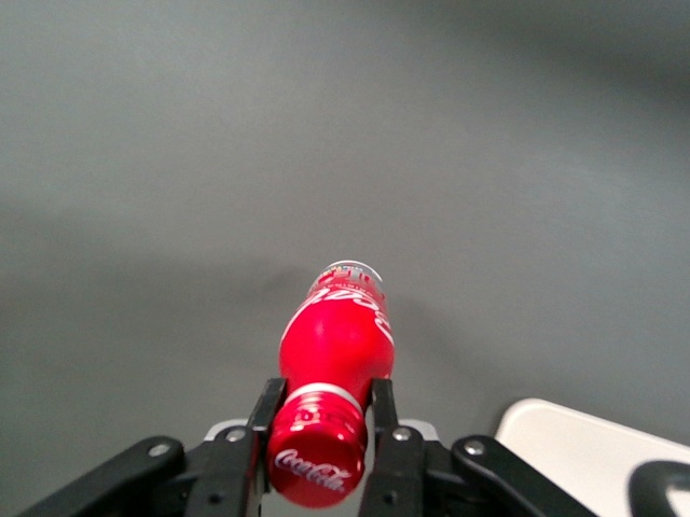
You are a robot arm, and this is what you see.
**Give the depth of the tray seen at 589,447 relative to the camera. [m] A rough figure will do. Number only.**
0.42

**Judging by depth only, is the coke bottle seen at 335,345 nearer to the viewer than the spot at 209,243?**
Yes.

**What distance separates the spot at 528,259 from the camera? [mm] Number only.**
409

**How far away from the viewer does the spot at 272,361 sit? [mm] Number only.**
425

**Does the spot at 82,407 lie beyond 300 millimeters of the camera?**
Yes.

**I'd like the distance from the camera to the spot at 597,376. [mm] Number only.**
420

